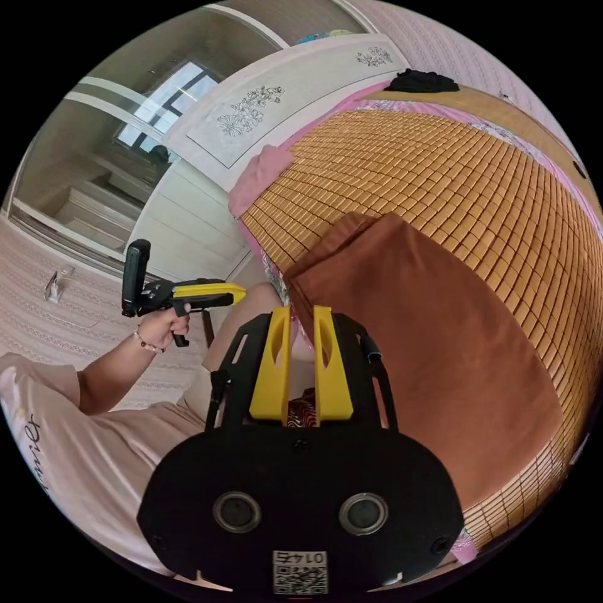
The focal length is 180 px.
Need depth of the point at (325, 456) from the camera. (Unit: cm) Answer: 4.1
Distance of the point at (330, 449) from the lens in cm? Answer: 4.2
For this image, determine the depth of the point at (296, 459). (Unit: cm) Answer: 4.0
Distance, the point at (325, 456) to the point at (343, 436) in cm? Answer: 0.9
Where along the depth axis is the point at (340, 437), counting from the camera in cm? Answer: 4.6
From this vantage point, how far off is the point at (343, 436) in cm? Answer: 4.6
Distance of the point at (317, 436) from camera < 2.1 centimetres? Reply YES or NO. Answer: NO.
